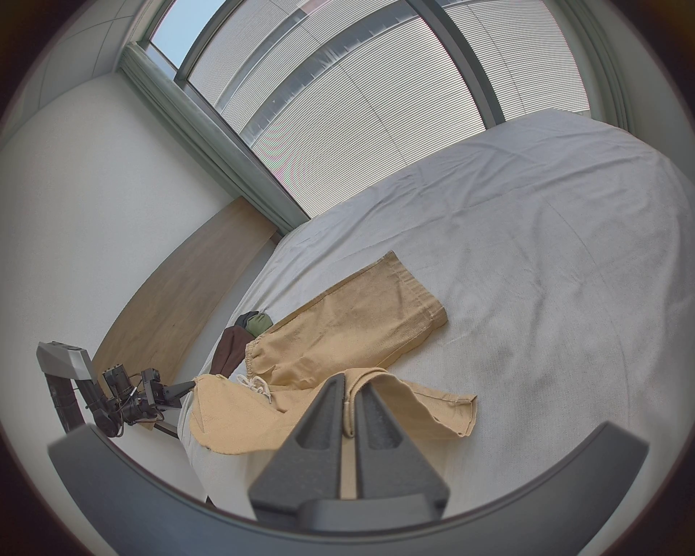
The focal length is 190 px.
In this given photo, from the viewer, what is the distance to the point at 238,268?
1.083 meters

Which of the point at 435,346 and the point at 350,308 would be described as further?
the point at 350,308

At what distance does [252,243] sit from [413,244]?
1.149 metres

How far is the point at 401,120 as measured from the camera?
0.823 metres

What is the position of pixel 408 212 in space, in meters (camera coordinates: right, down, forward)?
(0.184, -0.195, 0.528)

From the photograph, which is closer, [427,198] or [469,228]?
[469,228]

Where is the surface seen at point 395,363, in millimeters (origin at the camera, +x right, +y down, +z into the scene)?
(71, 124, 257)

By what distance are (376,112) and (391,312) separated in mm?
1100

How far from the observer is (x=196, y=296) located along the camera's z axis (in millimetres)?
838

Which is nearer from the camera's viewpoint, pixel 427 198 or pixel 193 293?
pixel 427 198

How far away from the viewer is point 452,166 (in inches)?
22.35

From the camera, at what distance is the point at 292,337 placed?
432mm

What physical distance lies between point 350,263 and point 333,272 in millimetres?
60

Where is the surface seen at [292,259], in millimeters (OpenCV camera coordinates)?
(-267, -90, 889)

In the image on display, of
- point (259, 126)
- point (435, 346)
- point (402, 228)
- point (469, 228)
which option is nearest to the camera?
point (435, 346)

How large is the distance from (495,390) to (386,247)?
1.265 feet

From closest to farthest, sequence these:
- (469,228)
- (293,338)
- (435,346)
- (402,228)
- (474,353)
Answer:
(474,353)
(435,346)
(469,228)
(293,338)
(402,228)

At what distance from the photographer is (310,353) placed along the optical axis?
0.341 meters

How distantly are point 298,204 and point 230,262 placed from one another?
64.9 centimetres

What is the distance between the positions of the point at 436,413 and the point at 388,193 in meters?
0.766

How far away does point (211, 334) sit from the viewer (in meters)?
0.852

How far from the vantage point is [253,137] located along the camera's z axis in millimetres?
1030

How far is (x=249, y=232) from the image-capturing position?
1217mm
